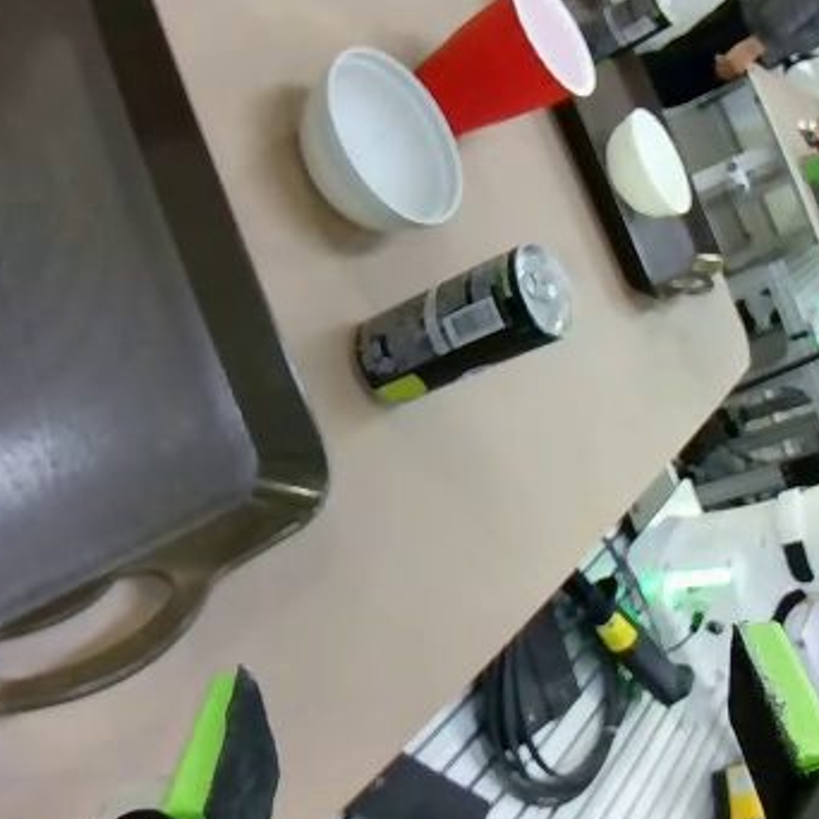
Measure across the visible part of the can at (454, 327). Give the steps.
True size ≈ 12.5 cm
Endpoints: (358, 367), (568, 281)
Apparent size = √((568 − 358)² + (367 − 281)²) = 227 px
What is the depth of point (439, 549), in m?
0.500
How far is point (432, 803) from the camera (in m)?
0.643
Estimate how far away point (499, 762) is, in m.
0.743
